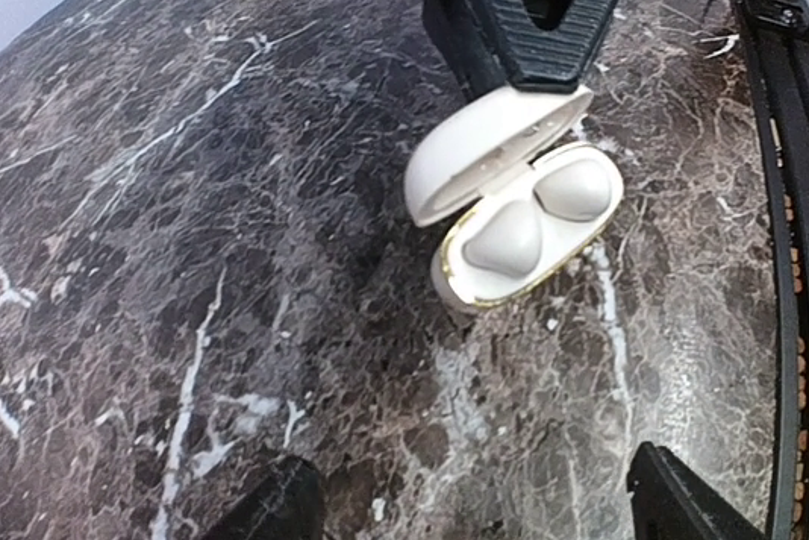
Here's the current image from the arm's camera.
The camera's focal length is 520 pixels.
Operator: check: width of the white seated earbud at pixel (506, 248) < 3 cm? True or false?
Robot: true
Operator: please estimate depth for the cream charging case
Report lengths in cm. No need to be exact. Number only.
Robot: 12
